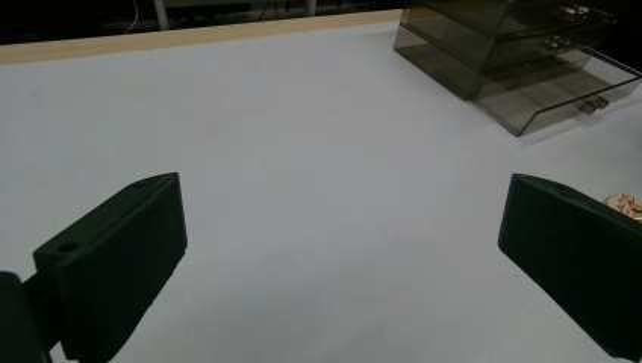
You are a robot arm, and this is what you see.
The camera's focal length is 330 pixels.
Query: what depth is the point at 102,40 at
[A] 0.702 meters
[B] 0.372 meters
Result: B
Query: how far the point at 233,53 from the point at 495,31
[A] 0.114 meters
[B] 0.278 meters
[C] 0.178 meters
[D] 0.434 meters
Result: B
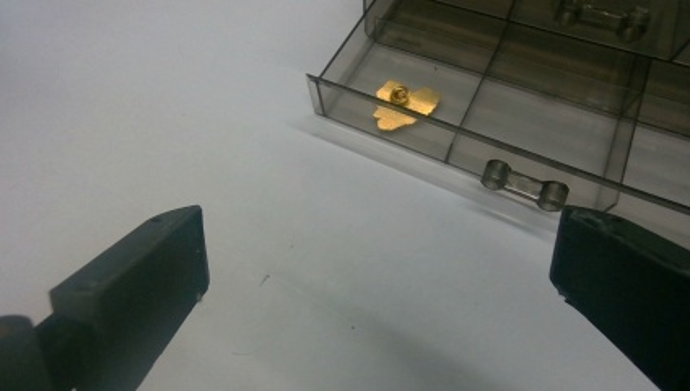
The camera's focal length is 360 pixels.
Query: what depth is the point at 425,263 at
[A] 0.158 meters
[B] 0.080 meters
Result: A
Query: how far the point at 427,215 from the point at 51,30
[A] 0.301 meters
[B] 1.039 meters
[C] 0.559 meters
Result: A
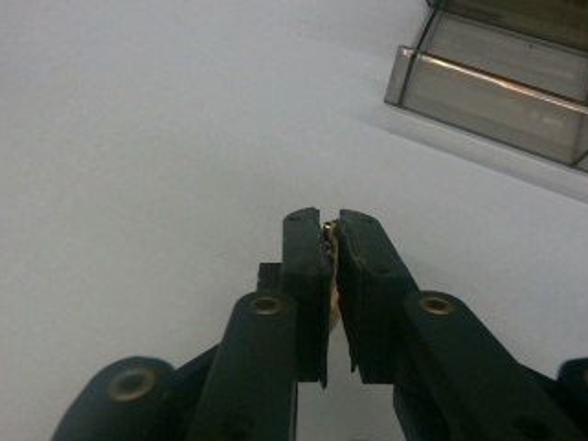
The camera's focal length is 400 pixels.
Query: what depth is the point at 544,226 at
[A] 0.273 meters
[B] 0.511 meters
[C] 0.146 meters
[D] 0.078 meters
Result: C
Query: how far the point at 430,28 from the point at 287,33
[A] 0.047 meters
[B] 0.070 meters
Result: B
